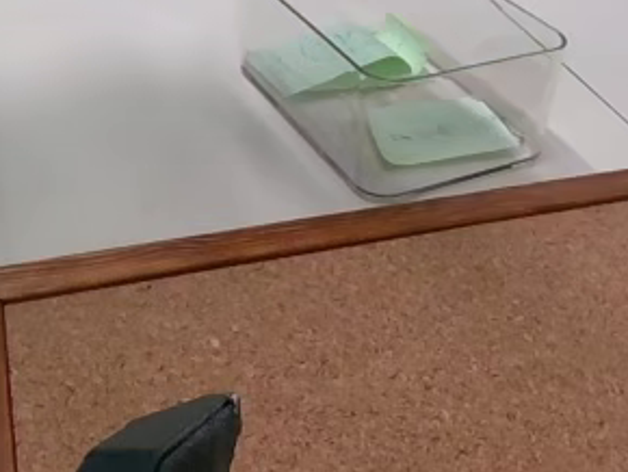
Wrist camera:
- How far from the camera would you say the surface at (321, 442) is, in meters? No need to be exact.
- 0.24 meters
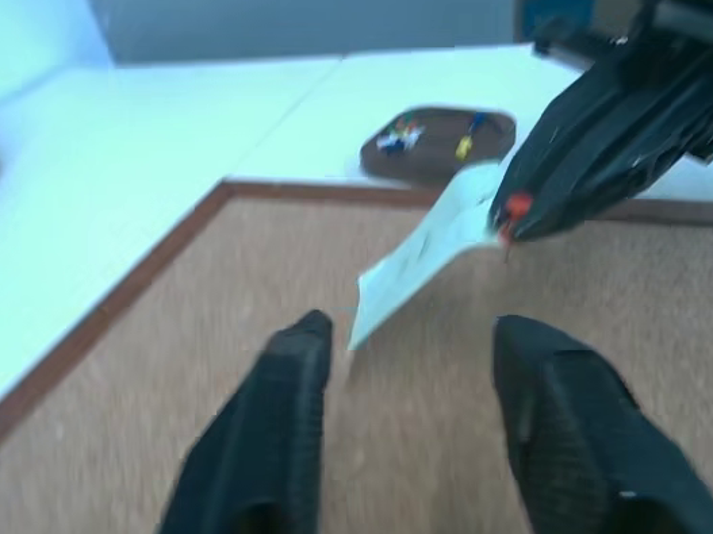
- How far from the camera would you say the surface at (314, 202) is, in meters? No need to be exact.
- 0.31 meters
